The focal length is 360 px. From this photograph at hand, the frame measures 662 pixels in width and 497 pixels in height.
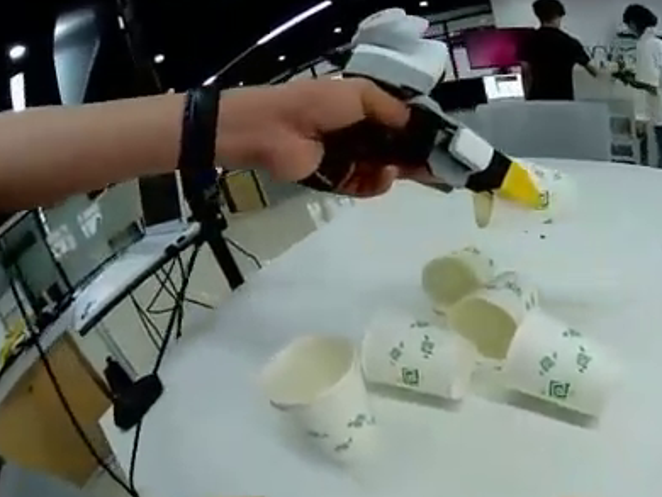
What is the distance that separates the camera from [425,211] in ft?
2.386

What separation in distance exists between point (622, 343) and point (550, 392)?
11.9 cm

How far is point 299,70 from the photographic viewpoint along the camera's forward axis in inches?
215.49

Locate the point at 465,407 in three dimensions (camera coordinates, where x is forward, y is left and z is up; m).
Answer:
(0.254, -0.108, -0.129)

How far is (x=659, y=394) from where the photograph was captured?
0.581 feet

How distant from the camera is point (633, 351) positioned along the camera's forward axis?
227 mm

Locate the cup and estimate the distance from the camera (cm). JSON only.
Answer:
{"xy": [561, 192], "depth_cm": 26.6}

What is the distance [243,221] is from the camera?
469.6 cm

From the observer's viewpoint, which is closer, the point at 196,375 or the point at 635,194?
the point at 196,375

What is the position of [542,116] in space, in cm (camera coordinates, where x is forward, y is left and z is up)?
(92.4, -61.7, 45.5)

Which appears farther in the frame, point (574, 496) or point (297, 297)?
point (297, 297)

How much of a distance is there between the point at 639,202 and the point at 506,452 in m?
0.600

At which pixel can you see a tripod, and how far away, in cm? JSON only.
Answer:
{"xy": [228, 262], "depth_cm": 75.7}

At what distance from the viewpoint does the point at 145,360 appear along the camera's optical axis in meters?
2.055

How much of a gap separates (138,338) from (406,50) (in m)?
2.652

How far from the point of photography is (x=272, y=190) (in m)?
4.714

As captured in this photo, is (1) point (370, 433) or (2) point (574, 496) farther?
(1) point (370, 433)

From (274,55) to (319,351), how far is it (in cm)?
590.0

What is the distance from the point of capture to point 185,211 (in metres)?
0.552

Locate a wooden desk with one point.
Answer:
(33, 389)
